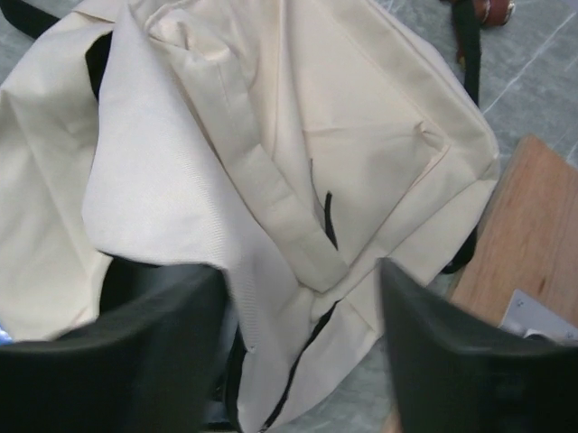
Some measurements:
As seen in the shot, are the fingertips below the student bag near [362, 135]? yep
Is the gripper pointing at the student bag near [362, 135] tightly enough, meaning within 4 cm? nope
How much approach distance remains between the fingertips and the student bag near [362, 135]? 195 mm
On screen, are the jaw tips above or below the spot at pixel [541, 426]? above
